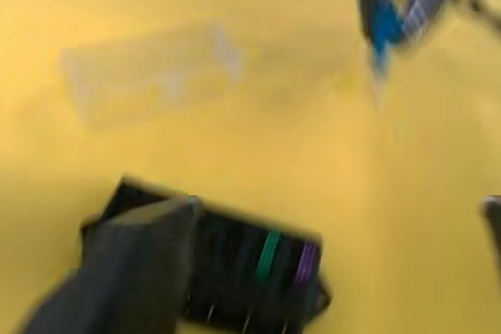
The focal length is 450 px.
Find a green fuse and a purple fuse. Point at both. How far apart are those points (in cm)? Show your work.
Green fuse: pixel (267, 255), depth ~ 18.8 cm
Purple fuse: pixel (306, 262), depth ~ 19.0 cm
Gap in the image plane ~ 1.7 cm
Depth gap = 19.0 - 18.8 = 0.2 cm
Straight-line distance = sqrt(gap in the image plane**2 + depth gap**2) = sqrt(1.7**2 + 0.2**2) = 1.7 cm
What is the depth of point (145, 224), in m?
0.076
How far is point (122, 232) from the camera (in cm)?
7.3
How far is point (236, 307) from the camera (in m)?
0.179
